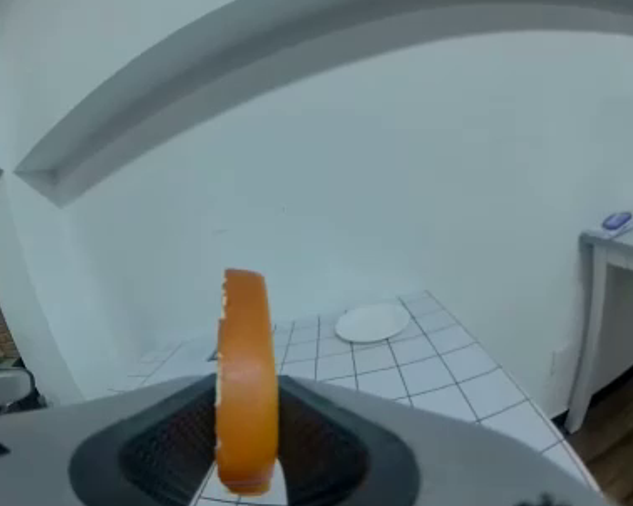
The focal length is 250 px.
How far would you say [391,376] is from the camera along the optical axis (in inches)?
13.94

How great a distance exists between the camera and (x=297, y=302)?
25.36 inches

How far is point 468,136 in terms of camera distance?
55.3cm

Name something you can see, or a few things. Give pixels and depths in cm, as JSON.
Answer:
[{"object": "slice", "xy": [243, 376], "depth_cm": 9.0}]

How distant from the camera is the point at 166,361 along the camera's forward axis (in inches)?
22.50

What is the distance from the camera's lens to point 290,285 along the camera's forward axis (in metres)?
0.636

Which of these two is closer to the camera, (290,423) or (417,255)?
(290,423)

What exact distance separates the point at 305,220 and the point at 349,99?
301mm

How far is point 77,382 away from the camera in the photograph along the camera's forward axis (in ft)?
1.627

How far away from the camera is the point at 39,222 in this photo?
18.77 inches

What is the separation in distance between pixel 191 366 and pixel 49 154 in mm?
801

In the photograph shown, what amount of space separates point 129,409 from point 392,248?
1.981 feet

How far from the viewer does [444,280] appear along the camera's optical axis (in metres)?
0.623

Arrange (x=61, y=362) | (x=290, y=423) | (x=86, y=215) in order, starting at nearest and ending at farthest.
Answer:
(x=290, y=423)
(x=61, y=362)
(x=86, y=215)

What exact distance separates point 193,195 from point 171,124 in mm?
209

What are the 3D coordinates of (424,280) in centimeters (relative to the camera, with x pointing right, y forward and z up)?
(26.5, 62.4, -6.7)

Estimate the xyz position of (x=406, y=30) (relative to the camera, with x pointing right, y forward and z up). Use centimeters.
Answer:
(24.9, 50.3, 52.5)

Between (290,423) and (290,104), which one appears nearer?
(290,423)
